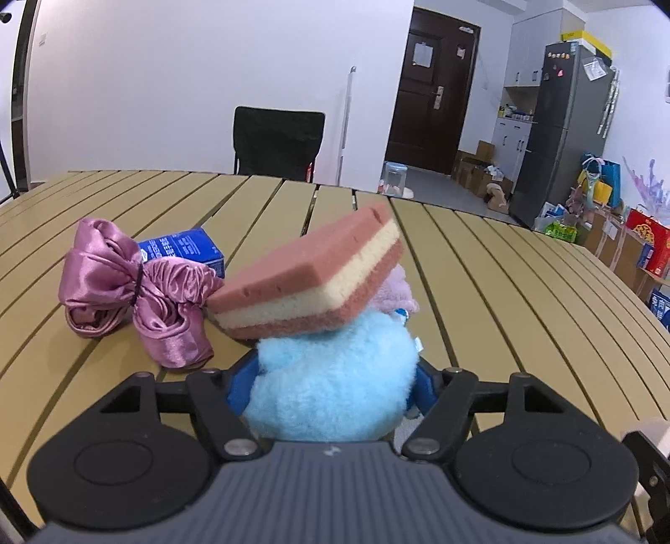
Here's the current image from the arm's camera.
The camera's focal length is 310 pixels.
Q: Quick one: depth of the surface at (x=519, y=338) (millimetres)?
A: ~230 mm.
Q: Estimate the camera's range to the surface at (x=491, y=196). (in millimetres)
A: ~2878 mm.
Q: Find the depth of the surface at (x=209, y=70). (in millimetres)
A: ~1346 mm.
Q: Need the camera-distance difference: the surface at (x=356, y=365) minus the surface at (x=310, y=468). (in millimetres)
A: ~62 mm.
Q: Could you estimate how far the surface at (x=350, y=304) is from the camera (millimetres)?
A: ~127 mm.
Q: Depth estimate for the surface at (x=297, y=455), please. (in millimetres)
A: ~57 mm.
